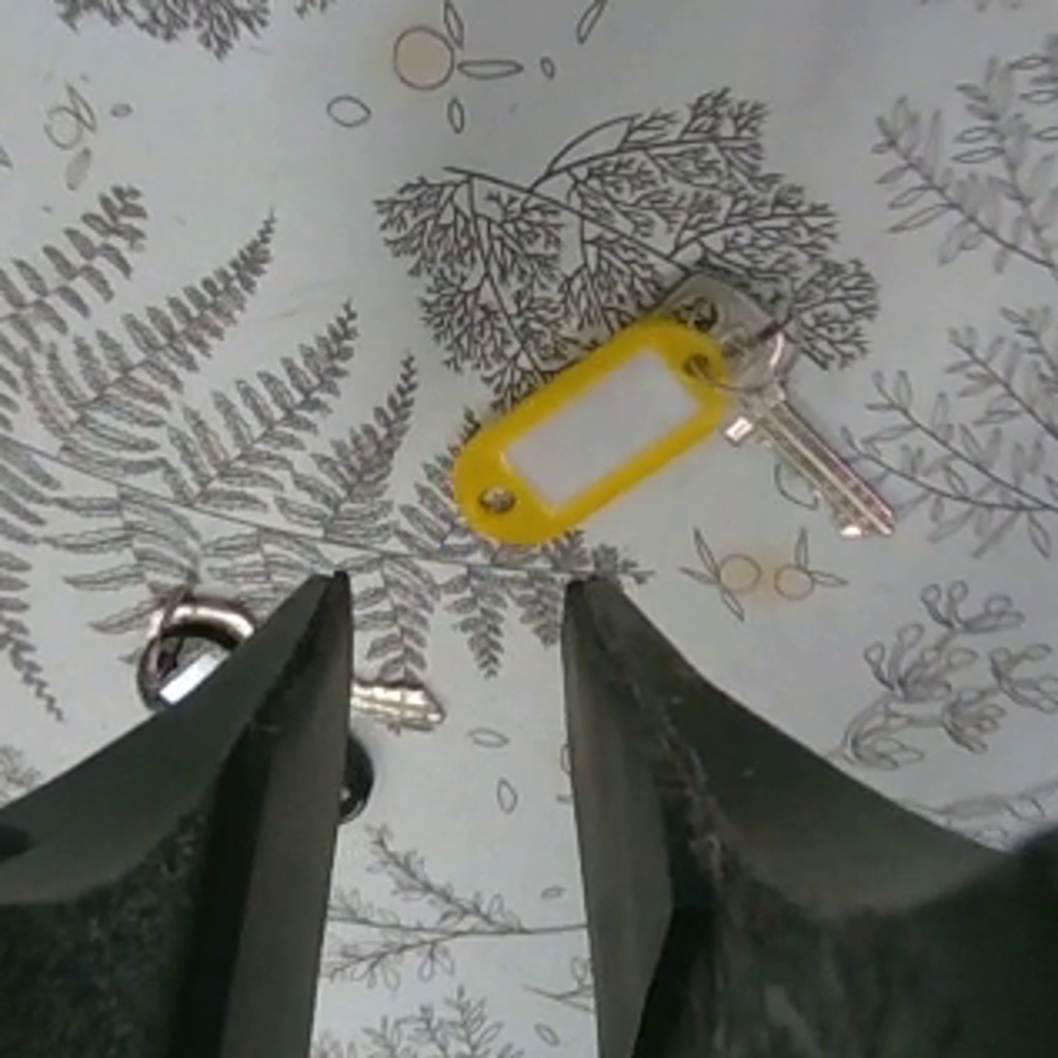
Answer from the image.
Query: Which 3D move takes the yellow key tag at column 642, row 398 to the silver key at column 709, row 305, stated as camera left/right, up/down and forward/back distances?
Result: Right by 0.9 cm, up by 1.4 cm and back by 0.5 cm.
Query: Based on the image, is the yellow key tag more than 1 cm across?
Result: Yes.
